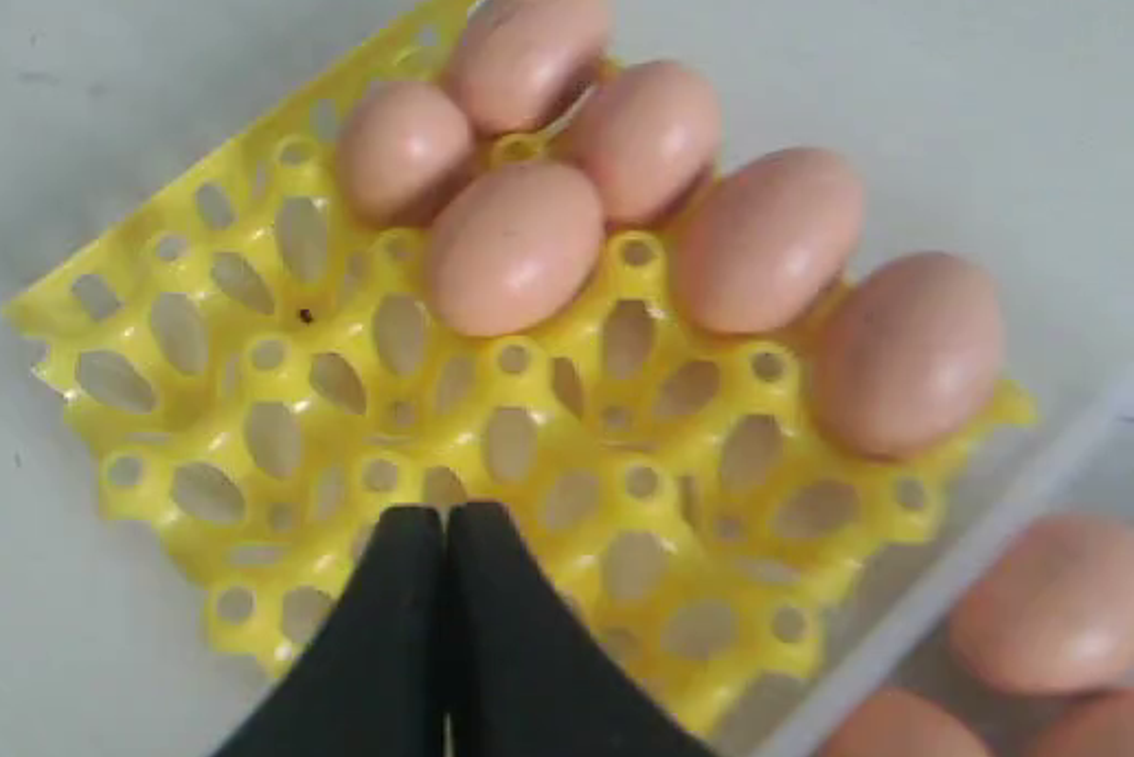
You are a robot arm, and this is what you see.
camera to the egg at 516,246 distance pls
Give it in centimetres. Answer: Relative to the camera, the egg at 516,246 sits at a depth of 27.8 centimetres.
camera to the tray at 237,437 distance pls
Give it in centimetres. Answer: Relative to the camera, the tray at 237,437 sits at a depth of 29.0 centimetres.
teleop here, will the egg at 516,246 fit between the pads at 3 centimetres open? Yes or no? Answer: no
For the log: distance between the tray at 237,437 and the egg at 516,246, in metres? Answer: The actual distance between the tray at 237,437 and the egg at 516,246 is close to 0.090 metres.
